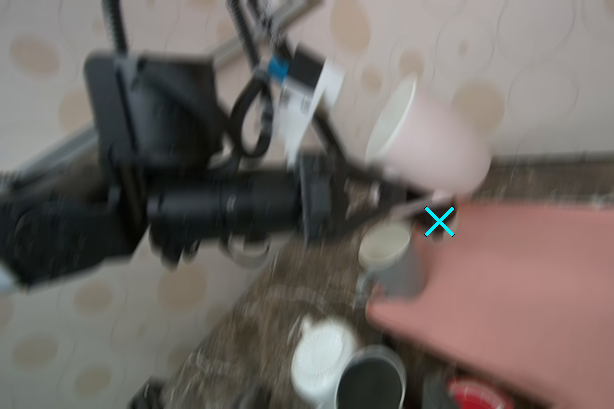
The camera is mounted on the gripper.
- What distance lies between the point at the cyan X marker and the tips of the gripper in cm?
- The point at the cyan X marker lies roughly 38.7 centimetres from the fingertips.
